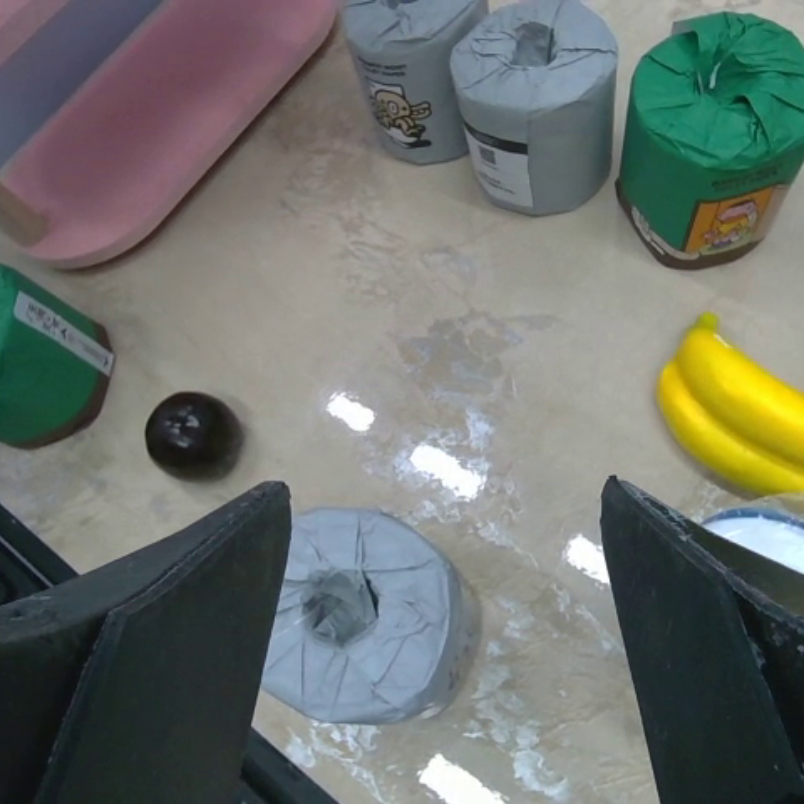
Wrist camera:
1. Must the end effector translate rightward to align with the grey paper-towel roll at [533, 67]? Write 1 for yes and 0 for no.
1
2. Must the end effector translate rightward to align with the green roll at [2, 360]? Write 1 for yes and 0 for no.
0
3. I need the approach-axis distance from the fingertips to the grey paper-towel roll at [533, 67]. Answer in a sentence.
Along where the gripper points, the separation between its tips and the grey paper-towel roll at [533, 67] is 35.8 centimetres.
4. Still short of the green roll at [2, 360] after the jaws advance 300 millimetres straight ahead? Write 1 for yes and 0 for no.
0
